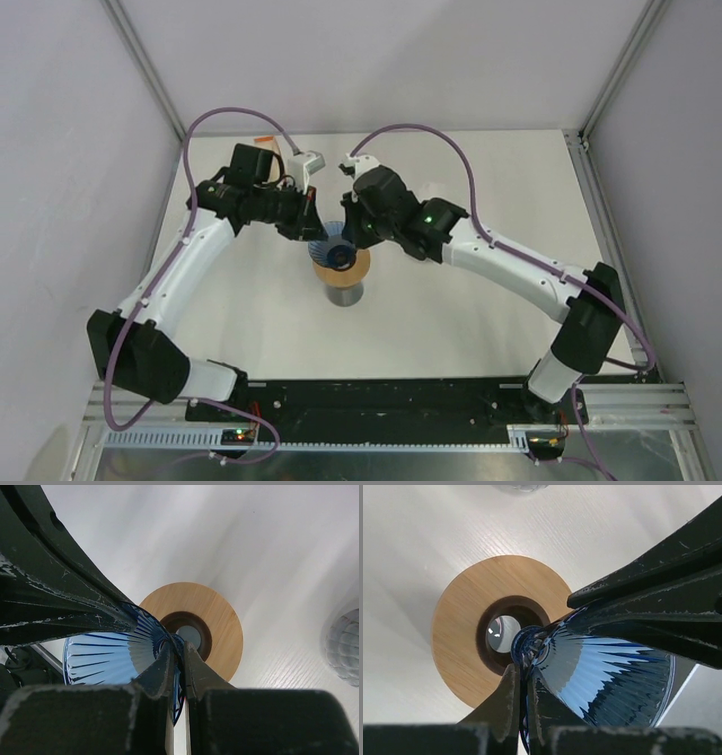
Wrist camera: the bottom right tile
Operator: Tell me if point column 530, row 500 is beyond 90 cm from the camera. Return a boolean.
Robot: false
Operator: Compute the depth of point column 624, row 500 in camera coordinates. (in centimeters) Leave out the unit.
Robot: 44.5
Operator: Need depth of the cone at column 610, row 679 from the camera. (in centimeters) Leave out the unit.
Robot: 18.5
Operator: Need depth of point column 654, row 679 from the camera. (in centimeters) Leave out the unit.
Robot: 17.9
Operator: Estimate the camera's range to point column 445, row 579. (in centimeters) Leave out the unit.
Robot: 33.0
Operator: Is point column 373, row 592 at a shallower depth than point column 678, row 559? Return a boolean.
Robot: false
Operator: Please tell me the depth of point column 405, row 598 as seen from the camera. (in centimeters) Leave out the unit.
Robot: 31.1
